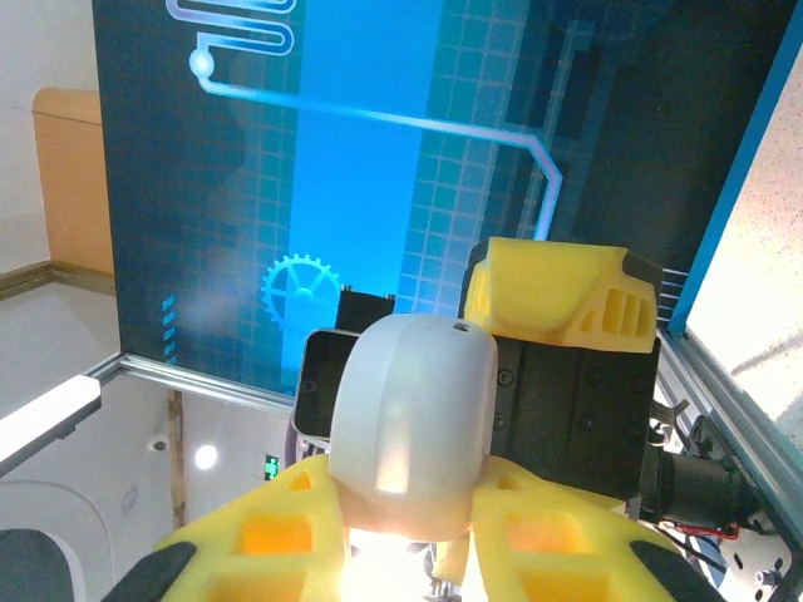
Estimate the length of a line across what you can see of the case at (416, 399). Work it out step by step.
True span ≈ 4.1 cm
Edges: (394, 533), (431, 315)
Span in pixels = √((431 - 394)² + (533 - 315)²) = 221 px
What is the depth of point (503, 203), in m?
0.719
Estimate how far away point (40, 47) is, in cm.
182.0
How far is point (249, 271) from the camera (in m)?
0.848
